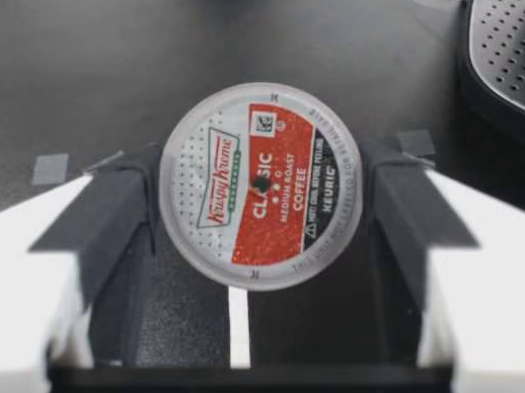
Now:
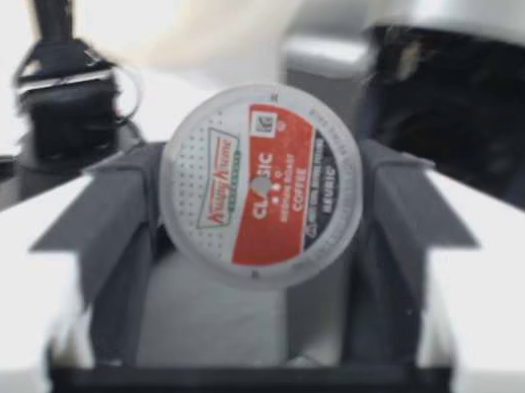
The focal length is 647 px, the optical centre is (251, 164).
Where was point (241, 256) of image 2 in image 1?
moved
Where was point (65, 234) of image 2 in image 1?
on the gripper
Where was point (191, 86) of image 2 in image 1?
out of view
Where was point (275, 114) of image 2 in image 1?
moved
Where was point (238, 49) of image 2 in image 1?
out of view
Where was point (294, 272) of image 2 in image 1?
moved
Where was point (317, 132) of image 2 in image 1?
moved
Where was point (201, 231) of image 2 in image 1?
moved
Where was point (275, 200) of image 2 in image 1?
moved
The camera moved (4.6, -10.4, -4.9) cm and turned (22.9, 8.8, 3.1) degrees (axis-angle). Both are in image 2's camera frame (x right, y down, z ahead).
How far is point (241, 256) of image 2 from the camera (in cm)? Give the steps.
Match in image 1: it moved, so can't triangulate
Depth by eye ≈ 11.8 cm
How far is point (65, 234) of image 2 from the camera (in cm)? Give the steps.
Match in image 1: it moves with the camera, so can't triangulate
Depth by eye ≈ 7.7 cm
